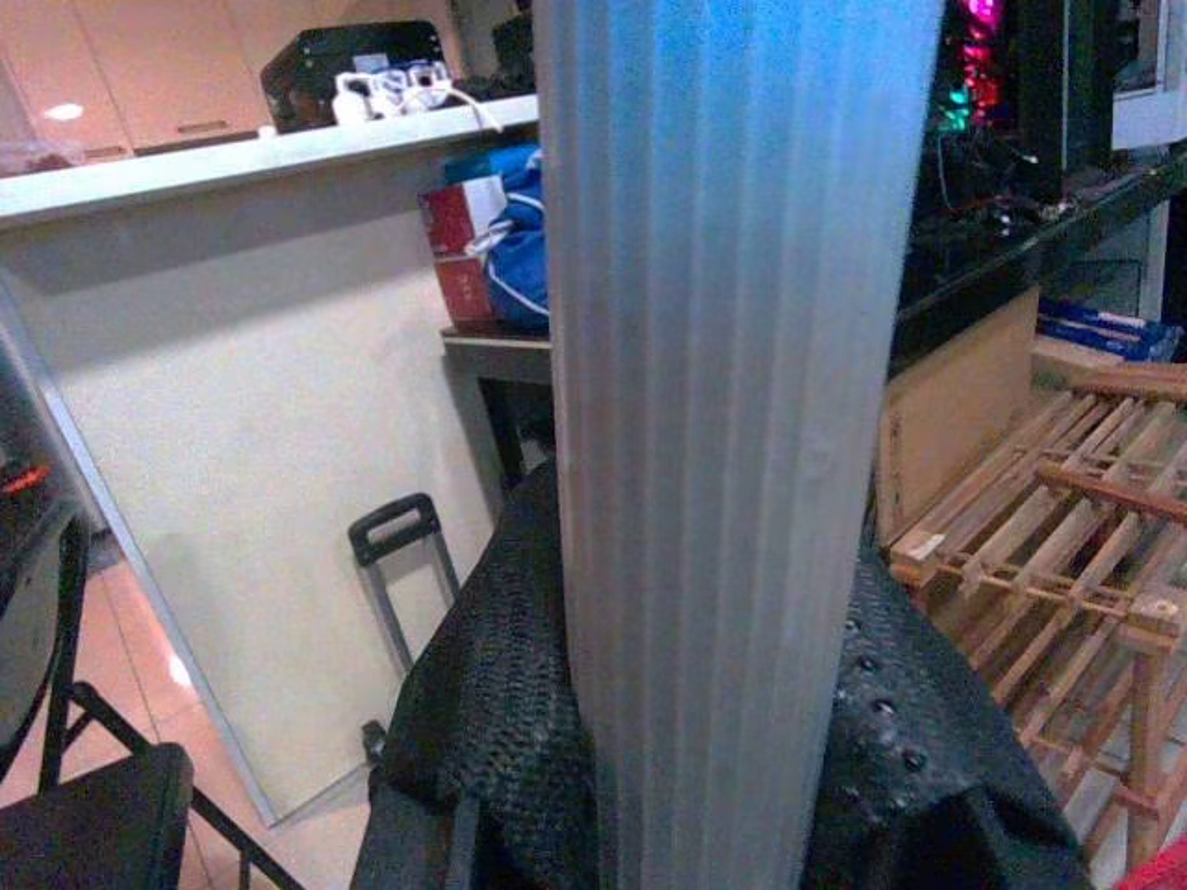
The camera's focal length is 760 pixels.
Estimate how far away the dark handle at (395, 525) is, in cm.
118.8
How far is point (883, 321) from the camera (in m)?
0.07
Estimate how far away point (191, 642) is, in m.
1.09
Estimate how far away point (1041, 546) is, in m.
0.74
